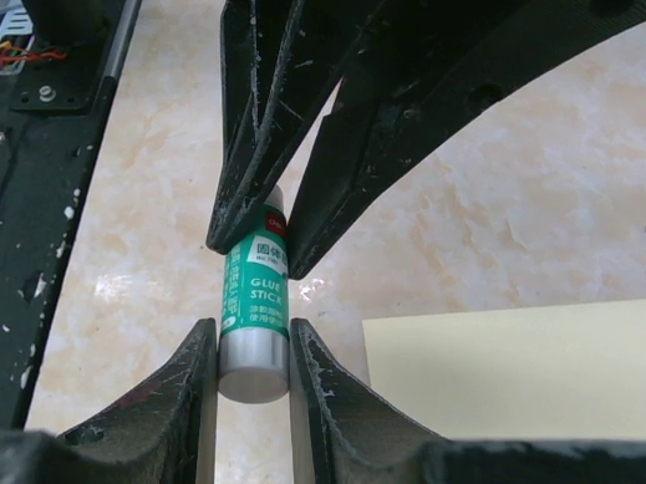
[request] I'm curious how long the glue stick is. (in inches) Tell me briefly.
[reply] The estimate for the length of the glue stick is 2.0 inches.
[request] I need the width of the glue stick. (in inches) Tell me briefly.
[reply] The glue stick is roughly 0.7 inches across.
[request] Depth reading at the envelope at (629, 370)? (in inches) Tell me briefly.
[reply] The envelope at (629, 370) sits 12.4 inches from the camera.
